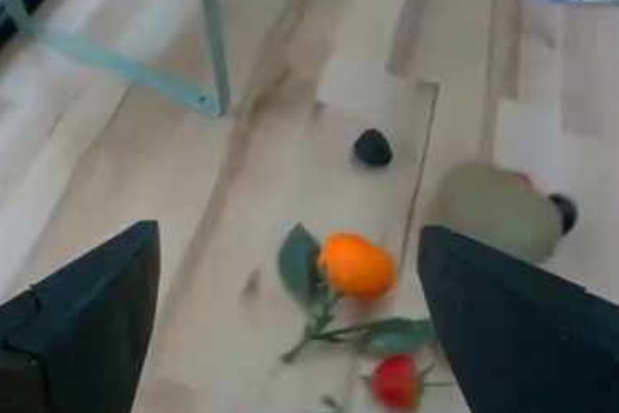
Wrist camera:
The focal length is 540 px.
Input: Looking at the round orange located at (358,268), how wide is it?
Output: 4.2 cm.
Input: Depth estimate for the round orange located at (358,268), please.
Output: 28.9 cm.
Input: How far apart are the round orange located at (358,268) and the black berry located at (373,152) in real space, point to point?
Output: 9.9 cm.
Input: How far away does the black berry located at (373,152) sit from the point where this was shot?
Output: 36.1 cm.
